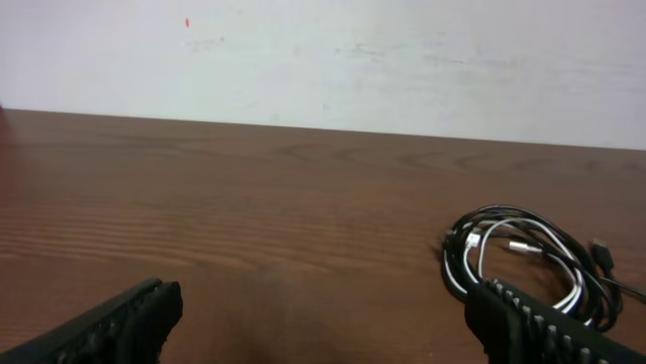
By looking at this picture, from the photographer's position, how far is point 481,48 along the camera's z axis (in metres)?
0.55

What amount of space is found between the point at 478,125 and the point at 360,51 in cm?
26.8

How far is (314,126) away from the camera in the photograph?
611 mm

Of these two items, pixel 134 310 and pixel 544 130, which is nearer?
pixel 134 310

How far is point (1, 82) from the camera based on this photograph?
0.56 m

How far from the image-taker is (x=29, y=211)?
357mm

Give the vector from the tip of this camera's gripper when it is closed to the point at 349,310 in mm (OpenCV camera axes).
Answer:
(22, 77, 187)

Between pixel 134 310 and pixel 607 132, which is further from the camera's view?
pixel 607 132

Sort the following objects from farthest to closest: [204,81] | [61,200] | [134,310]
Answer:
1. [204,81]
2. [61,200]
3. [134,310]

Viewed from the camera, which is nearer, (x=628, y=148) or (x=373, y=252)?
(x=373, y=252)

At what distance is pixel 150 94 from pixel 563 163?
0.74 metres

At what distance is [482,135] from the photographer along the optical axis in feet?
2.07

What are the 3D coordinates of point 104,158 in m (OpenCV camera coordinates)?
(-0.316, -0.035, 0.465)

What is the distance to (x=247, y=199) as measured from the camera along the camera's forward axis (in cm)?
40.8

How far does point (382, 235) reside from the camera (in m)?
0.37

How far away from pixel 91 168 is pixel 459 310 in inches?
19.00

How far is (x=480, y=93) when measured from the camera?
587 mm

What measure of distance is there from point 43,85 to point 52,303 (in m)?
0.49

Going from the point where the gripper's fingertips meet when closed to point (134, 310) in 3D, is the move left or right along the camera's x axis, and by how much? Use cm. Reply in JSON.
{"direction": "left", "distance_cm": 4.2}

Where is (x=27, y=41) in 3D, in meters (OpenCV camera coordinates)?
(-0.489, -0.230, 0.534)

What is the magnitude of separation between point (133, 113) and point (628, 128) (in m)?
0.94

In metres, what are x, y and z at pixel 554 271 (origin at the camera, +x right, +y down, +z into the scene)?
(0.242, 0.094, 0.342)

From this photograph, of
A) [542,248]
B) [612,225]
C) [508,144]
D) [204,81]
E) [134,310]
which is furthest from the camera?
[508,144]

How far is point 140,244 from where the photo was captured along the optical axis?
0.33 m

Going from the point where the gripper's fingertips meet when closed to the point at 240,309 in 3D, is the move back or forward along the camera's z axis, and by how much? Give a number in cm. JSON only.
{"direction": "forward", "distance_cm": 17.9}

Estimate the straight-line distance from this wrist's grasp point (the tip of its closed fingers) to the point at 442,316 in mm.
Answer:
231

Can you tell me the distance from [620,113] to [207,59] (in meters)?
0.76
